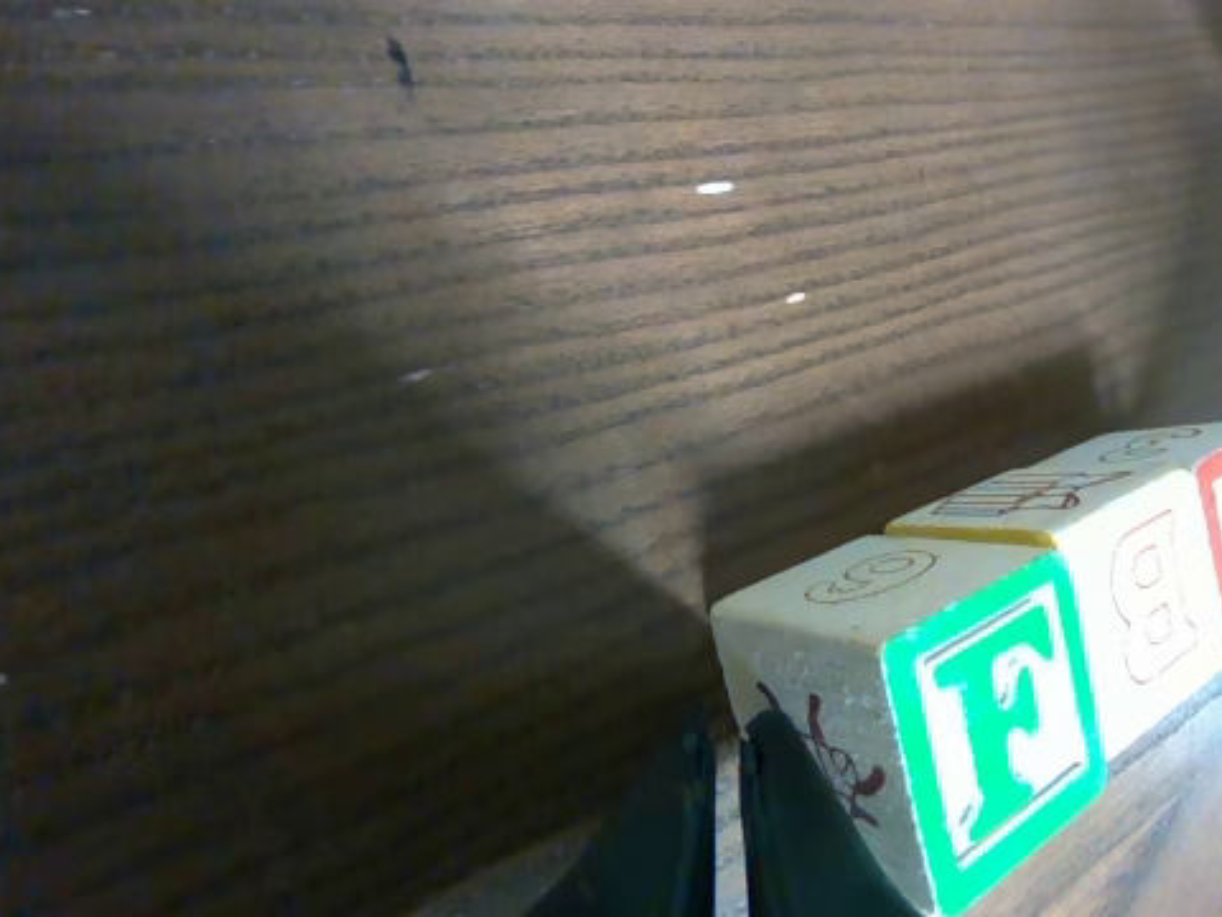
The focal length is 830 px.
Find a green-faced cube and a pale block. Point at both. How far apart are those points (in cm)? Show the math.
Green-faced cube: at (902, 640), depth ≈ 8.0 cm
Pale block: at (1116, 518), depth ≈ 10.0 cm
Difference across the image ≈ 3.2 cm
Depth difference = 10.0 − 8.0 = 2.0 cm
Distance = √(difference across the image² + depth difference²) = √(3.2² + 2.0²) = 3.8 cm
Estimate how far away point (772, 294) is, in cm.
11.0
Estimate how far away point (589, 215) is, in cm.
9.5
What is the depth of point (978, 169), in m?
0.135
